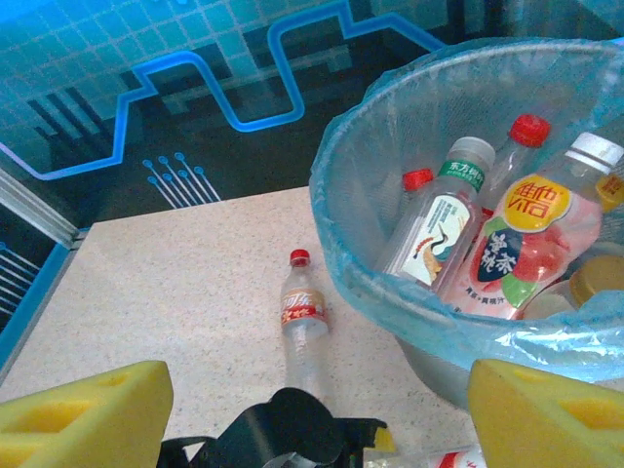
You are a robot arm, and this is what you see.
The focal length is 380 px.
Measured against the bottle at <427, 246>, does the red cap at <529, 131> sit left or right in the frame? right
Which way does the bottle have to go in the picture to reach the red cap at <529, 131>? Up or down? up
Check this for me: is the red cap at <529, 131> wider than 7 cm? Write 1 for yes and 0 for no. 0
